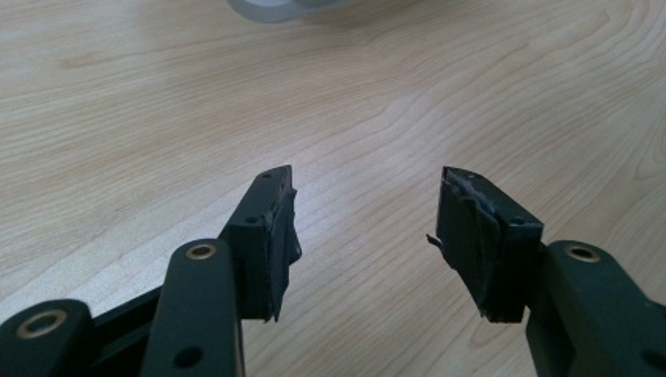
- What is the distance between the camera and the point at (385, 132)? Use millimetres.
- ~201 mm
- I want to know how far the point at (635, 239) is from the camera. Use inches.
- ~8.4 in
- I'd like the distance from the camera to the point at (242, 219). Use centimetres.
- ~7.5 cm
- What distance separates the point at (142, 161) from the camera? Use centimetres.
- ~15.9 cm
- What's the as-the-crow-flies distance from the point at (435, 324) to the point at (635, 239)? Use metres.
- ~0.155 m
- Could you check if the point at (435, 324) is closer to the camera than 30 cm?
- yep
